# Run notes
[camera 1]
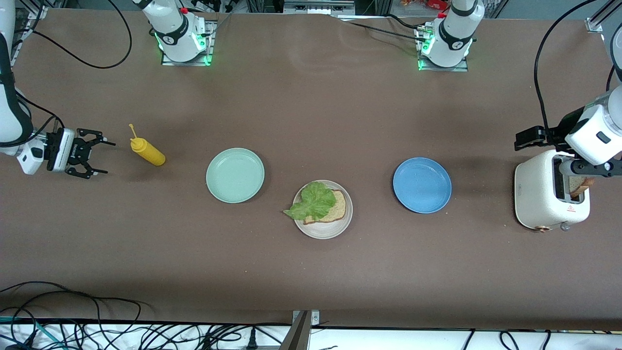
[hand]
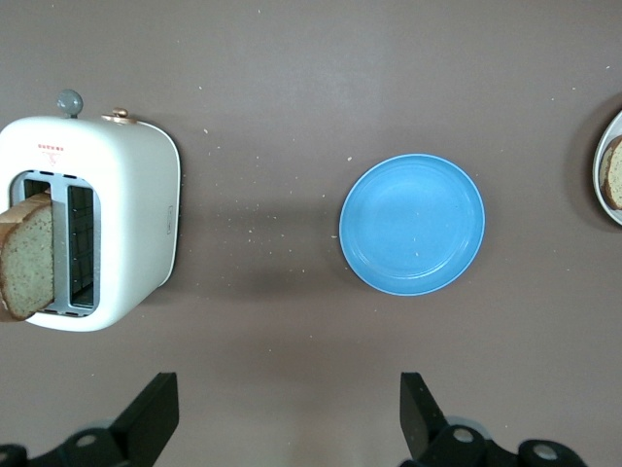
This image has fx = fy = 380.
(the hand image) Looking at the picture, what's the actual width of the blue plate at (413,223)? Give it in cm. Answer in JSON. {"result_cm": 19.9}
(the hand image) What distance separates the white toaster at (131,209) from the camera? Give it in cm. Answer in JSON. {"result_cm": 38.3}
